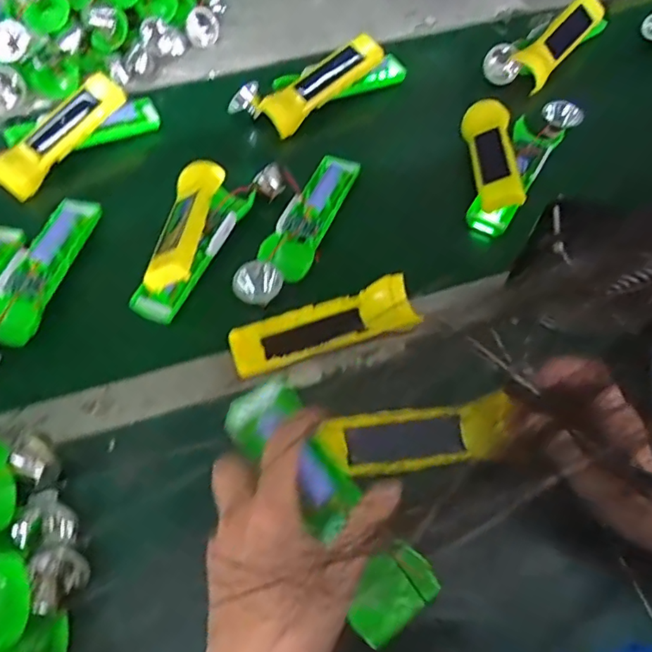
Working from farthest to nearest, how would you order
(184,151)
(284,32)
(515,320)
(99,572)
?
1. (284,32)
2. (184,151)
3. (515,320)
4. (99,572)

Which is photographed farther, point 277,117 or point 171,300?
point 277,117

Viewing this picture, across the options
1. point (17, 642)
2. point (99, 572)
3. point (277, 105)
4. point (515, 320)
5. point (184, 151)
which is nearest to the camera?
point (17, 642)

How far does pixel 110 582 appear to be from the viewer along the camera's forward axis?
39.5cm

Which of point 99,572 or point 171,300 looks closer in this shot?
point 99,572

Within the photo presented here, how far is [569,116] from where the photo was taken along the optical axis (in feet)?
1.999

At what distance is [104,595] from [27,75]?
1.950ft

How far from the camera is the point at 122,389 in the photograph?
45.1 centimetres

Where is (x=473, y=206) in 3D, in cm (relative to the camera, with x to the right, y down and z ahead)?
(14.8, -12.0, 53.4)

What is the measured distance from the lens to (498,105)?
1.932 ft

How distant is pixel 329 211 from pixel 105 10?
0.384 meters

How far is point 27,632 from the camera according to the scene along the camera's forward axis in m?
0.319

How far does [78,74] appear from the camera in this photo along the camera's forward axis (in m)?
0.648

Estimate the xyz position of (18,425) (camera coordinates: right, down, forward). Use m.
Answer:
(-0.250, 0.081, 0.433)

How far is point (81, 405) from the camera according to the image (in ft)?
1.459

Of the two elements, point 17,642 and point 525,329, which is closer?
point 17,642

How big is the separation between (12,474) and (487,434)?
13.58 inches

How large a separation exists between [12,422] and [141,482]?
0.116 m

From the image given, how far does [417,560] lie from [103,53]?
0.681 m

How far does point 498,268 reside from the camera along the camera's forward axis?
579mm

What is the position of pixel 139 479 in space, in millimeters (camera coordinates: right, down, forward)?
(-151, 124, 429)

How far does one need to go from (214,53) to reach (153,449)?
0.542 meters

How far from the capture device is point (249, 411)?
34.9cm
